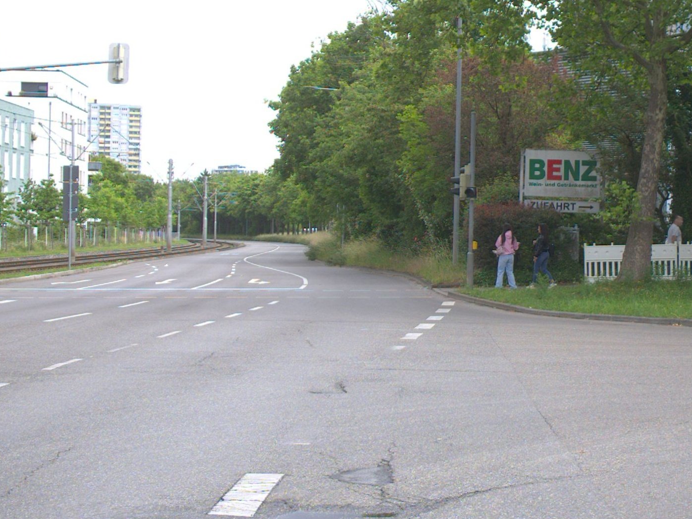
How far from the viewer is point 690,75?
3962 centimetres

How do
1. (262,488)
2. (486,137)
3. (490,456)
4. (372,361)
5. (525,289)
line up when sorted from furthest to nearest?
(486,137) > (525,289) > (372,361) > (490,456) > (262,488)

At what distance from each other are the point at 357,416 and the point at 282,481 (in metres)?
3.76

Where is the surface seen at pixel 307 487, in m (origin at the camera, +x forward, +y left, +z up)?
(9.98, 0.23, -1.32)

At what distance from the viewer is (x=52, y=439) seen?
12239 mm

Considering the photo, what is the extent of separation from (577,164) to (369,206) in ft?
112

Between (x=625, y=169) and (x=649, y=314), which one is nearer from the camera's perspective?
(x=649, y=314)

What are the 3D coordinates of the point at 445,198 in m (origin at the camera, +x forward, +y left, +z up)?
(53.15, -3.10, 1.88)

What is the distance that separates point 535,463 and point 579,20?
1039 inches

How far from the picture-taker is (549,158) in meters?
45.2

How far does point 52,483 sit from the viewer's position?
33.2 feet

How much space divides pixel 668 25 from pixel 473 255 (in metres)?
12.3

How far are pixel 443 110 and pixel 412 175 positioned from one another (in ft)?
20.2

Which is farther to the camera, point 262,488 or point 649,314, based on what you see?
point 649,314

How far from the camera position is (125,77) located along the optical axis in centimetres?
4357

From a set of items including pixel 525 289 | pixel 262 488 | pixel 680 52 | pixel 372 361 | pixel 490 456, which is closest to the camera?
pixel 262 488

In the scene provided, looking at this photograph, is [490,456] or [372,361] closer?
[490,456]

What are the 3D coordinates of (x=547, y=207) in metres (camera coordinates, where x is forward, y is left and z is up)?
(44.17, -5.24, 1.35)

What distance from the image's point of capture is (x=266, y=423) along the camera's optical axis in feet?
43.5

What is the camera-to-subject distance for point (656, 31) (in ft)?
130

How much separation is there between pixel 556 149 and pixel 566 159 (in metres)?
0.39

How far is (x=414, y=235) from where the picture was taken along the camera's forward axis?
67.9m

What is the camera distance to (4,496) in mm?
9423
